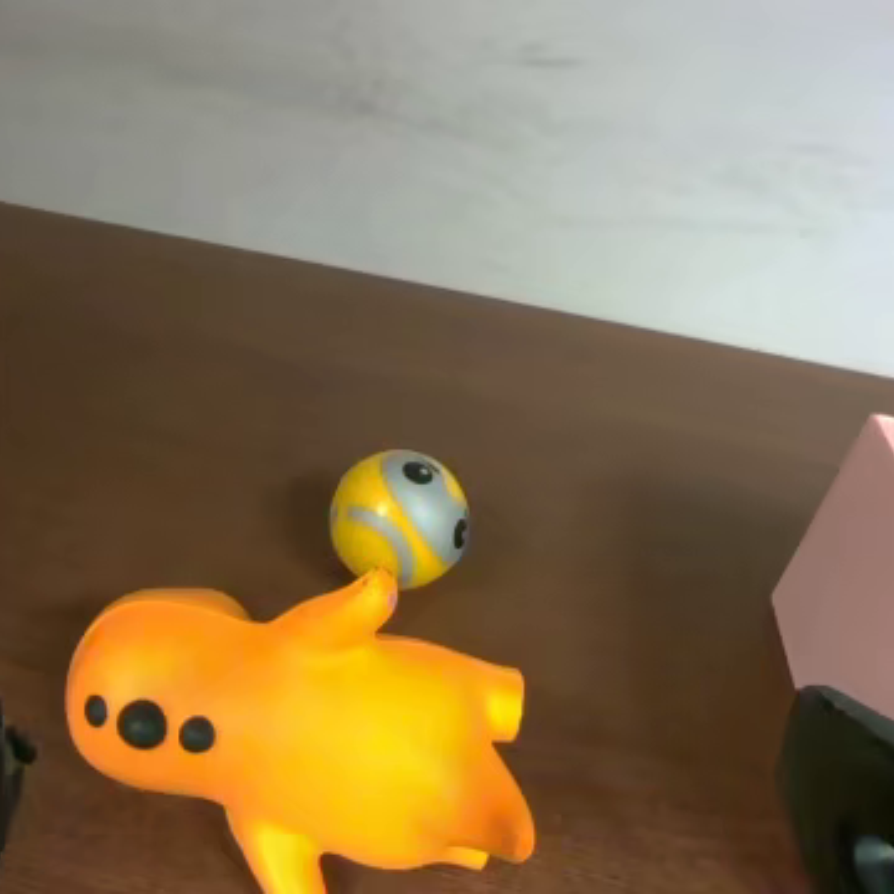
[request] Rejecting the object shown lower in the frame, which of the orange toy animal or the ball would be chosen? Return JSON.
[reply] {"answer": "the ball"}
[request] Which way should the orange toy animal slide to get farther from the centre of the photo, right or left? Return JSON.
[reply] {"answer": "left"}
